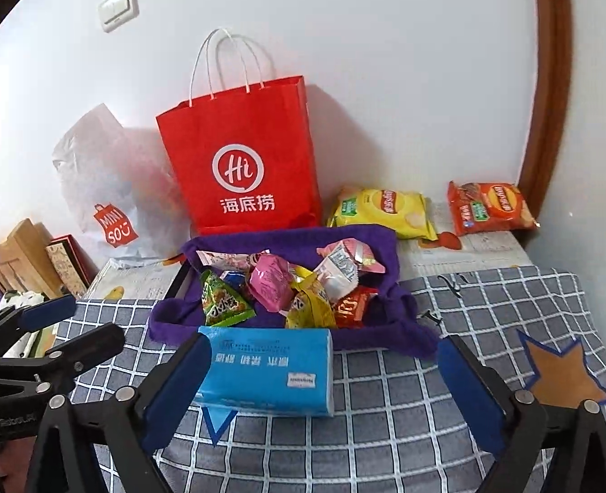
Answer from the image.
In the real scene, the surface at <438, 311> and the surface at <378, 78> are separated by 38.3 cm, point to point.
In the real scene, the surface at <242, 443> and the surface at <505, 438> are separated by 27.4 cm, point to point.
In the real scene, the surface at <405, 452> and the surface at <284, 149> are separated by 40.8 cm, point to point.
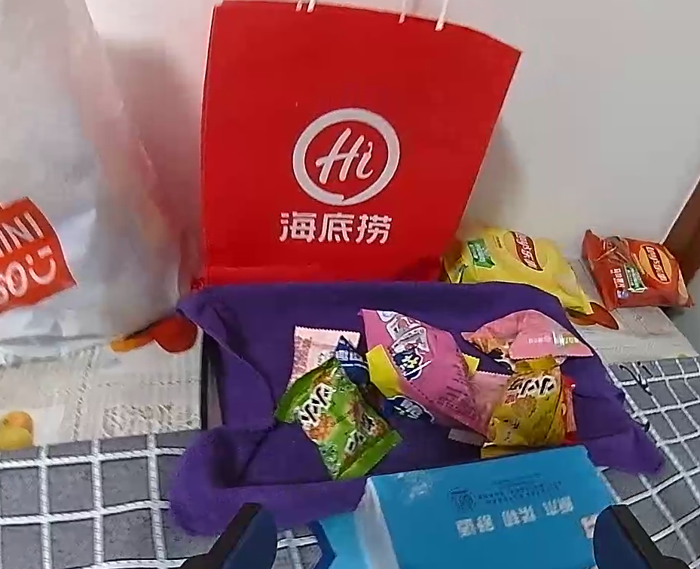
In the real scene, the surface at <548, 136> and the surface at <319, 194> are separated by 29.9 cm, point to point.
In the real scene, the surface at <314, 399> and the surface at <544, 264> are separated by 35.4 cm, point to point.
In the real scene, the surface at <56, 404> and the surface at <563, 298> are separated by 52.1 cm, point to point.
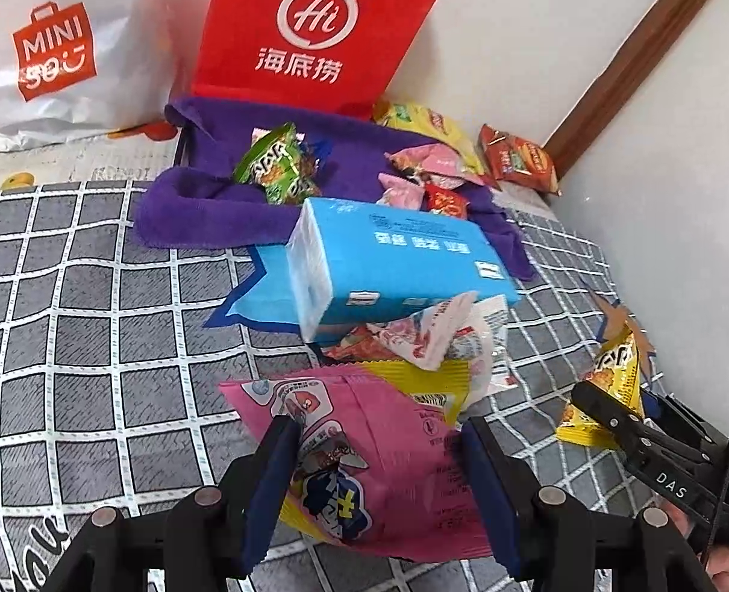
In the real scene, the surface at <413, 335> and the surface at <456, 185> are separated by 25.8 cm, point to point.
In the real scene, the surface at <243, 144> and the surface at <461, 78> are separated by 39.5 cm, point to point.
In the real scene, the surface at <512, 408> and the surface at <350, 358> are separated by 14.0 cm, point to point.
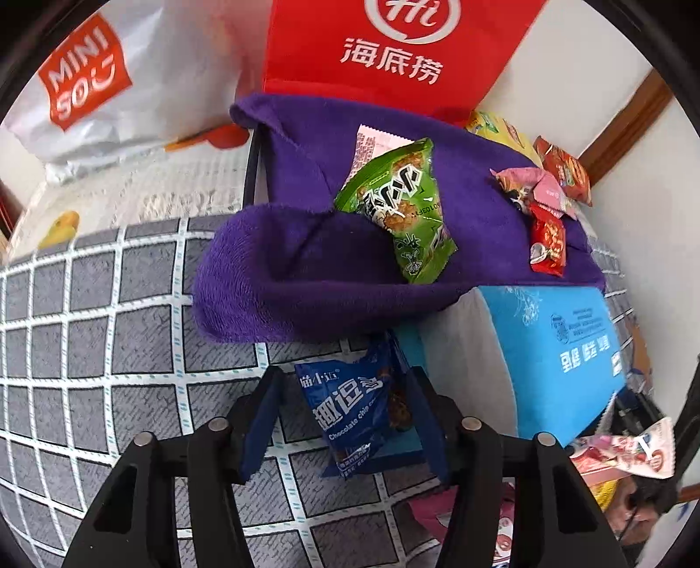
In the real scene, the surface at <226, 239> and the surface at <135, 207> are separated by 11.3 cm, point to point.
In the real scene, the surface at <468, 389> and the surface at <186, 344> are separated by 13.4 cm, point to point.
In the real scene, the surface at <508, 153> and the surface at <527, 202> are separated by 9.8 cm, point to point.
